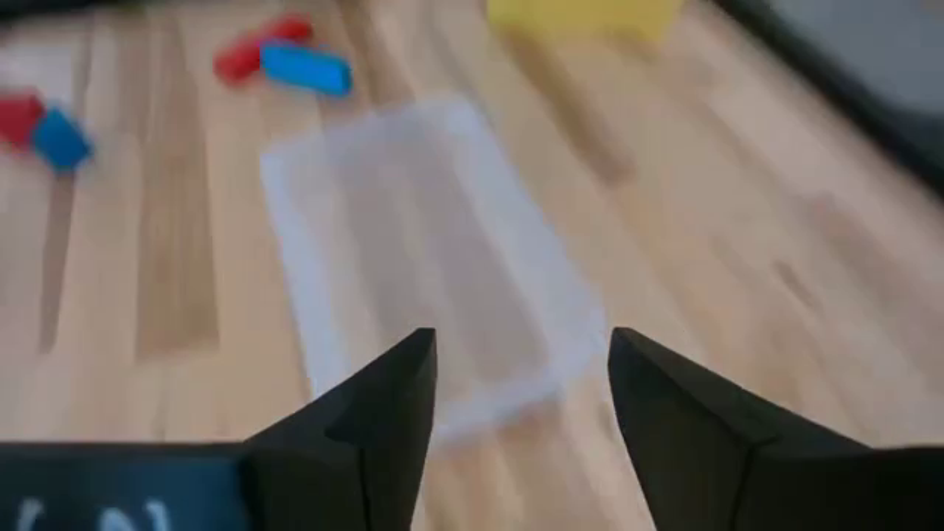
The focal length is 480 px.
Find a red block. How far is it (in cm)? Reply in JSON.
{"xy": [21, 105], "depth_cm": 36.0}
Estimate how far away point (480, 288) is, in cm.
30.0
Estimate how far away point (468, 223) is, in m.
0.328
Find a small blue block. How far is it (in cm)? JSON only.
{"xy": [310, 68], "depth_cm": 40.1}
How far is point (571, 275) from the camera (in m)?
0.304
